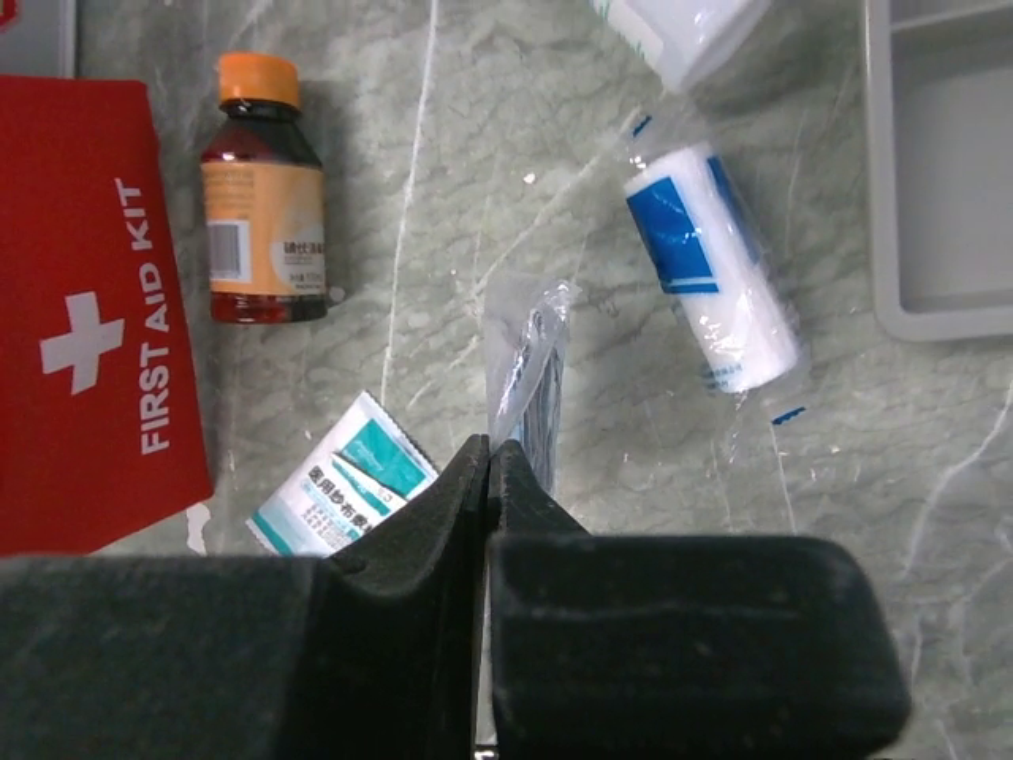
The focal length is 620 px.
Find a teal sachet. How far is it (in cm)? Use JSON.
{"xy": [342, 475], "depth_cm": 28.6}
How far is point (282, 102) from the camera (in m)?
0.23
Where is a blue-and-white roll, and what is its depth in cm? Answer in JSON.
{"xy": [705, 262], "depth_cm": 19.7}
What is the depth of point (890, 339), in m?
0.21
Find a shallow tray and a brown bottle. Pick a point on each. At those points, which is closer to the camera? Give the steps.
Shallow tray: pixel (942, 174), depth ≈ 19.9 cm
Brown bottle: pixel (261, 198), depth ≈ 22.7 cm
Compare the depths: 19.9 < 22.7
Closer: shallow tray
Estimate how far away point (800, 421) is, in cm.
22.8
